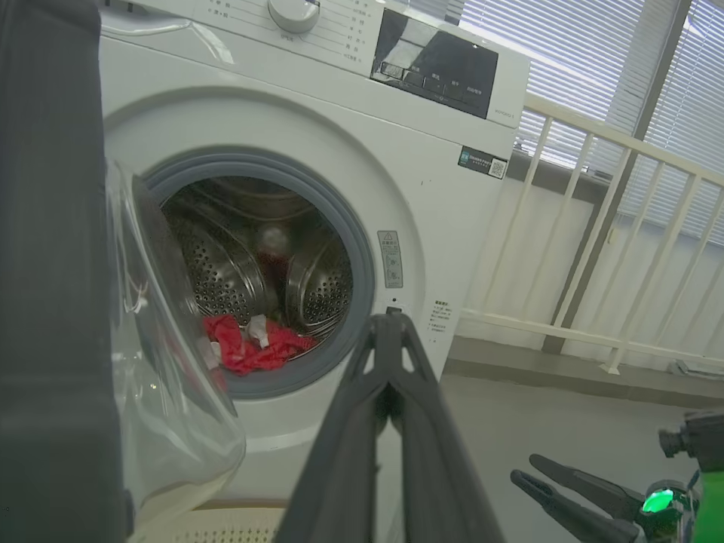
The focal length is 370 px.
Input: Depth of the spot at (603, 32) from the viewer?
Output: The z-distance from the camera to the spot at (603, 32) is 146cm.
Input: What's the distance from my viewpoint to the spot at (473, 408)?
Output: The camera depth at the spot at (473, 408) is 125cm.
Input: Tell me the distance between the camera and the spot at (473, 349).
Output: Looking through the camera, the spot at (473, 349) is about 160cm away.
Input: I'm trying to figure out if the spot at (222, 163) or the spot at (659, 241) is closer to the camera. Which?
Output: Of the spot at (659, 241) and the spot at (222, 163), the one nearer the lens is the spot at (222, 163).
